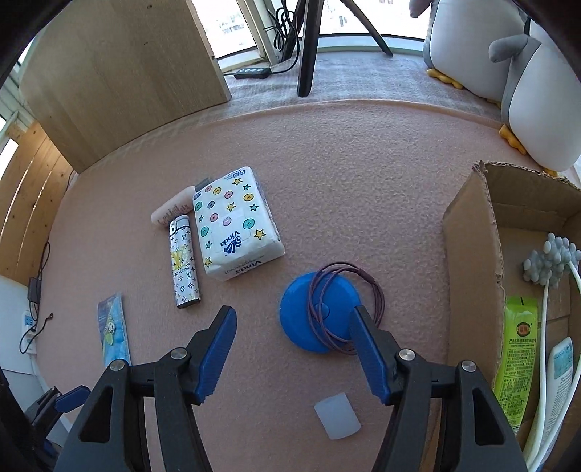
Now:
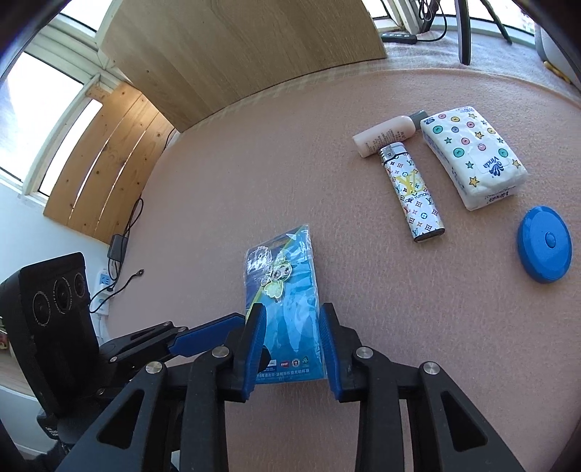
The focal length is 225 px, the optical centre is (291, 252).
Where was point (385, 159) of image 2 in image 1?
[170, 233]
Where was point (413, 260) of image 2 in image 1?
[181, 322]
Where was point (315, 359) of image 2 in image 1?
hidden
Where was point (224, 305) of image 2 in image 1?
[95, 347]
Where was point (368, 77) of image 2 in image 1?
[199, 130]
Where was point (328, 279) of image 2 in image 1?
[138, 332]
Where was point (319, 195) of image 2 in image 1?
[136, 263]
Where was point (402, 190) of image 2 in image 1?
[173, 264]
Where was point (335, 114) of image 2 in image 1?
[161, 179]
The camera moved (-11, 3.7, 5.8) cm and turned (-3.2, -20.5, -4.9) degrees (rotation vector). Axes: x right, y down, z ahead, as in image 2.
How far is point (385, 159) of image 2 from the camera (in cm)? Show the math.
In image 1: (170, 233)
Lens distortion: too large to triangulate
Depth by eye ≈ 15.2 cm
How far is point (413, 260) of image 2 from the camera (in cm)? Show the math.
In image 1: (181, 322)
Lens distortion: too large to triangulate
Depth by eye ≈ 13.0 cm
